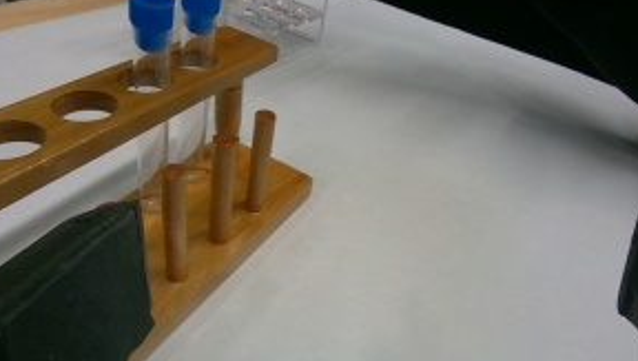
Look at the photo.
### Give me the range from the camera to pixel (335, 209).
about 0.290 m

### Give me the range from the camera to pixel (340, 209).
about 0.290 m

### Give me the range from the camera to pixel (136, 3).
about 0.174 m

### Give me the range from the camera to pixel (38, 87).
about 0.344 m

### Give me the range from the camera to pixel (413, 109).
about 0.407 m

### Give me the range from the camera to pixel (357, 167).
about 0.328 m

